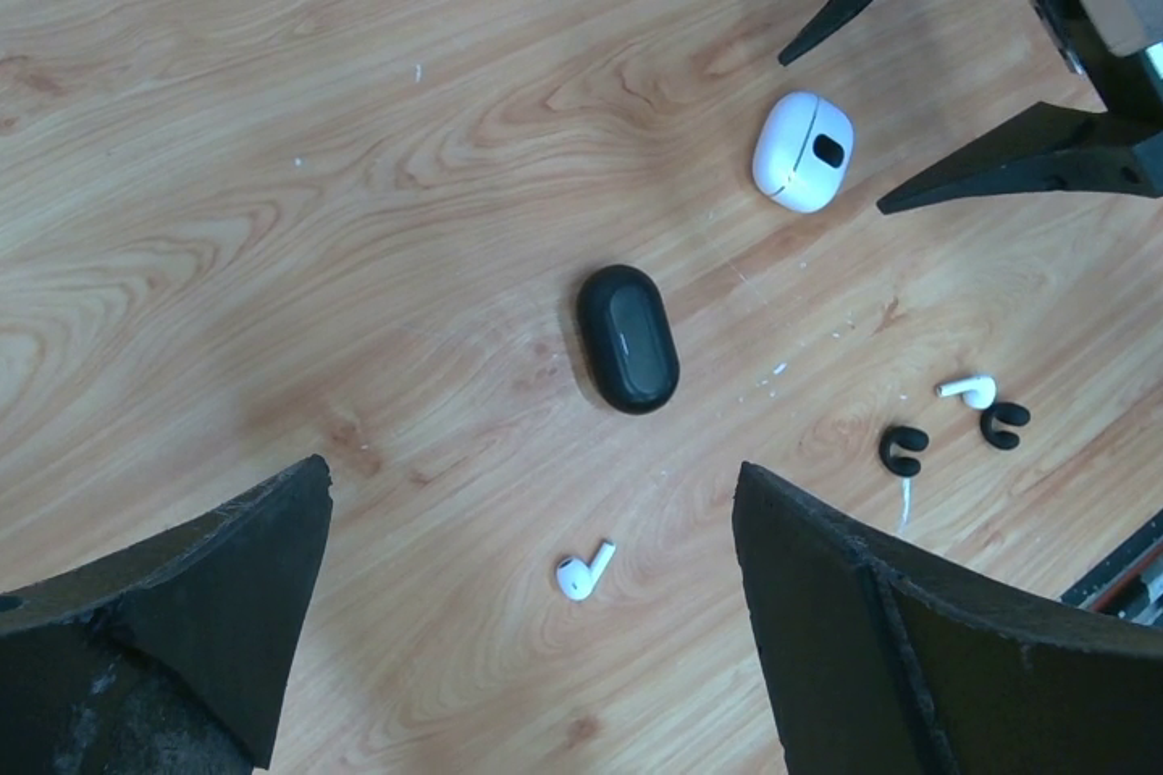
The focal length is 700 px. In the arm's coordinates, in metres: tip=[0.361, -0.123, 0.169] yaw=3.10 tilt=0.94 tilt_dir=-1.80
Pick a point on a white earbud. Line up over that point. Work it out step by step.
White earbud: pixel (577, 577)
Spot straight below the gripper: (437, 443)
Gap right in the picture ≈ 0.064 m
Gap up in the picture ≈ -0.059 m
Picture right, in the arm's axes = (cos(yaw), sin(yaw)) = (cos(3.10), sin(3.10)) = (-0.999, 0.042)
Picture up, in the arm's axes = (-sin(yaw), cos(yaw)) = (-0.042, -0.999)
Move = gap right × picture right + gap up × picture up = 0.064 × (-0.999, 0.042) + (-0.059) × (-0.042, -0.999) = (-0.061, 0.062) m
New position = tip + move = (0.361, -0.123) + (-0.061, 0.062) = (0.300, -0.061) m
Distance to move = √((-0.061)² + 0.062²) = 0.087 m
Lined up to begin with (within 0.02 m)? 0.087 ≥ 0.02, so no
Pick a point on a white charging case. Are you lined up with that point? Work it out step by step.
White charging case: pixel (801, 160)
Spot straight below the gripper: (437, 443)
Gap right in the picture ≈ 0.165 m
Gap up in the picture ≈ 0.134 m
Picture right, in the arm's axes = (cos(yaw), sin(yaw)) = (cos(3.10), sin(3.10)) = (-0.999, 0.042)
Picture up, in the arm's axes = (-sin(yaw), cos(yaw)) = (-0.042, -0.999)
Move = gap right × picture right + gap up × picture up = 0.165 × (-0.999, 0.042) + 0.134 × (-0.042, -0.999) = (-0.170, -0.127) m
New position = tip + move = (0.361, -0.123) + (-0.170, -0.127) = (0.191, -0.250) m
Distance to move = √((-0.170)² + (-0.127)²) = 0.212 m
Lined up (within 0.02 m)? 0.212 ≥ 0.02, so no
